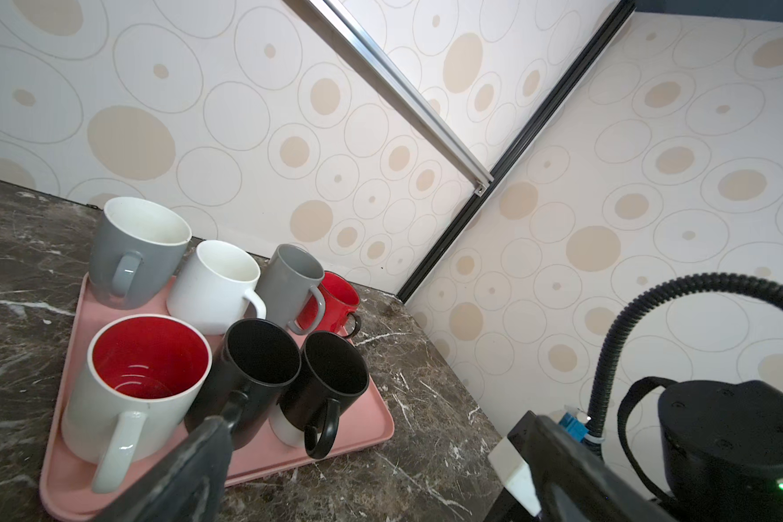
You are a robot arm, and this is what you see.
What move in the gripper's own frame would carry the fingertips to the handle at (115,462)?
169mm to the left, 106mm down and 60mm forward in the hand's frame.
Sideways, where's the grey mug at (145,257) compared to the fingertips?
234mm to the left, roughly.
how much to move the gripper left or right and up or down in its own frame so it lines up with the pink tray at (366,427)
In the gripper's own frame, pointing the fingers straight at the pink tray at (366,427) calls for a shift of 10mm to the left and 306mm down.
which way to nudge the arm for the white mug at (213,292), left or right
My answer: left.
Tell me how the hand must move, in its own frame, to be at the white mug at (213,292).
Using the gripper's own axes, the move from the fingertips to the white mug at (213,292) is 193mm to the left, 100mm down and 248mm forward.
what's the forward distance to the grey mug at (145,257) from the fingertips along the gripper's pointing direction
It's 219mm.
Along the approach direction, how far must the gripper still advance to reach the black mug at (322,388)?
The black mug at (322,388): 157mm.
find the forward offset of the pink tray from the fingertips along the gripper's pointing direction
230mm forward.
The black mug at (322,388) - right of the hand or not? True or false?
False
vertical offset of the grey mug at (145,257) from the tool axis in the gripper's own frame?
In the gripper frame, the vertical correction needed to align with the grey mug at (145,257) is 42mm down.
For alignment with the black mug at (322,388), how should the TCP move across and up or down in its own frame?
The in-plane displacement from the gripper axis to the black mug at (322,388) amounts to 52mm to the left and 152mm down.
